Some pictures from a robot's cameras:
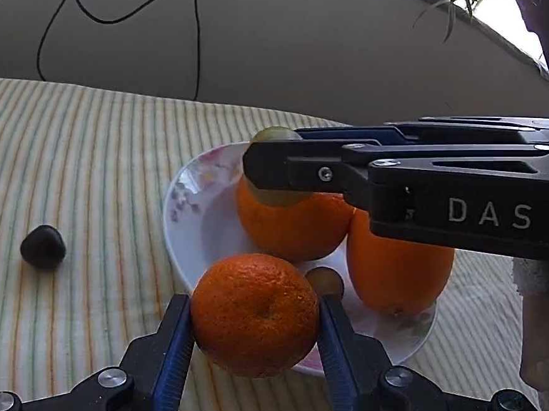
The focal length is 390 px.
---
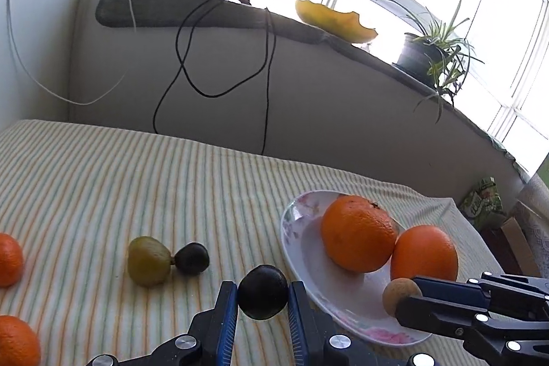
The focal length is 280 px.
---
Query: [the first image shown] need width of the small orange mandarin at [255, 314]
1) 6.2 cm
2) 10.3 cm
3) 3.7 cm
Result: 3
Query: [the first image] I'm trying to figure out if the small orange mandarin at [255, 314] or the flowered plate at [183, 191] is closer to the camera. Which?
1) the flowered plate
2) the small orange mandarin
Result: 2
